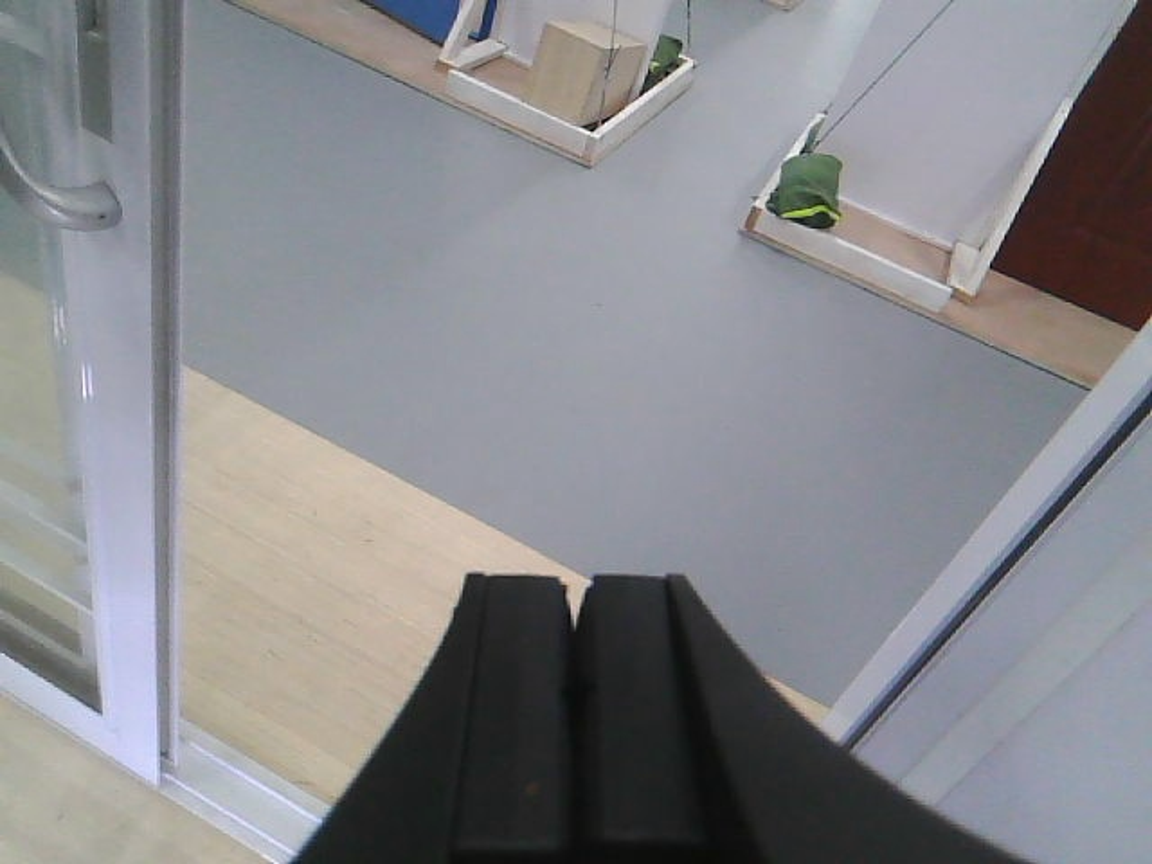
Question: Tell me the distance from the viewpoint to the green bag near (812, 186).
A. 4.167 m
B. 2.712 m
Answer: B

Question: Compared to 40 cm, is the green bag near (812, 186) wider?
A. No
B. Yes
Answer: A

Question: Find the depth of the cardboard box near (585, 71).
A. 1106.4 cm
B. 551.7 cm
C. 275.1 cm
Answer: C

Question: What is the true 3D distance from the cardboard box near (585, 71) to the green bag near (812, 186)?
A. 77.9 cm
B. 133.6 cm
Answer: A

